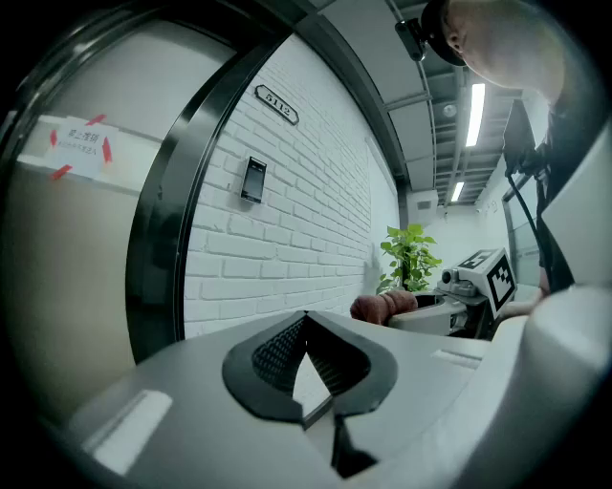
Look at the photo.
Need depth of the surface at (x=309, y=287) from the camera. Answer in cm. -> 66.5 centimeters
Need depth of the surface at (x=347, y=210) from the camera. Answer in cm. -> 99.1 centimeters
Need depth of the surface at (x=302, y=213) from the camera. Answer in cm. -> 64.2 centimeters
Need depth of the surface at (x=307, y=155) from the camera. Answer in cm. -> 68.1 centimeters
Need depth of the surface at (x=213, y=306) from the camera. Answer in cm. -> 35.2 centimeters
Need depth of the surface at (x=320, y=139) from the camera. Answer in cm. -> 78.4 centimeters
